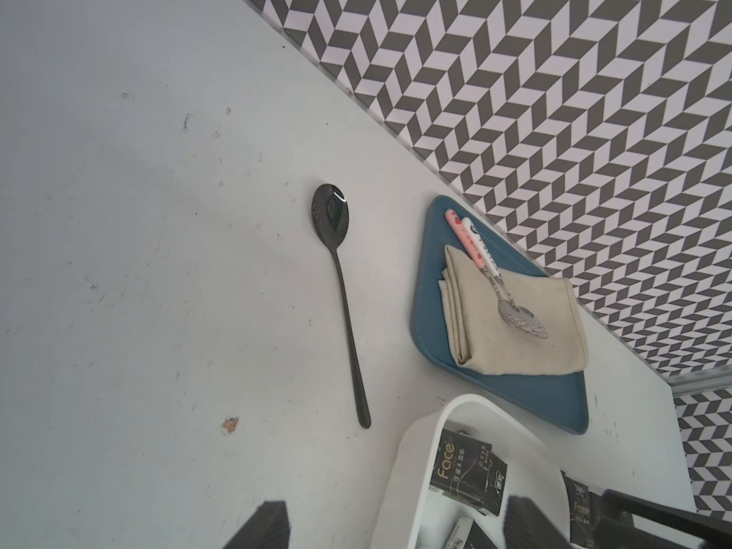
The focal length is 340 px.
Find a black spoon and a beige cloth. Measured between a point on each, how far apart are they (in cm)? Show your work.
Black spoon: pixel (328, 207), depth: about 33.4 cm
Beige cloth: pixel (493, 348), depth: about 39.6 cm
Gap across the image: about 22.5 cm
Depth gap = 39.6 - 33.4 = 6.2 cm
Total distance = sqrt(gap across the image^2 + depth gap^2) = sqrt(22.5^2 + 6.2^2) = 23.3 cm
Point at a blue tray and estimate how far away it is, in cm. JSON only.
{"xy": [548, 396], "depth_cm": 46.0}
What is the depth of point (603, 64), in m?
0.367
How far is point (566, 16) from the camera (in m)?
0.343
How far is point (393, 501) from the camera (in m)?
0.263
